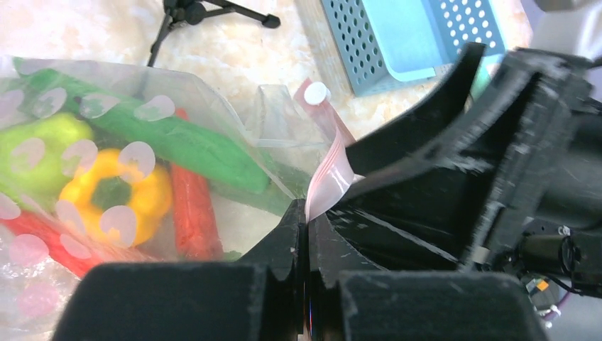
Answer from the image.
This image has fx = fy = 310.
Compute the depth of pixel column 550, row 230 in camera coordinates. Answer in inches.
18.9 in
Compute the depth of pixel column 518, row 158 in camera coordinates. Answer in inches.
3.8 in
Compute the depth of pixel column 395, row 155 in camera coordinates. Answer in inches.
8.5 in
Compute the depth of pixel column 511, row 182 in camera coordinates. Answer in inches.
3.9 in
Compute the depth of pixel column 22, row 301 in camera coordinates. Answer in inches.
9.9 in
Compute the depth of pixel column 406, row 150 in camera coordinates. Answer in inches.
8.3 in
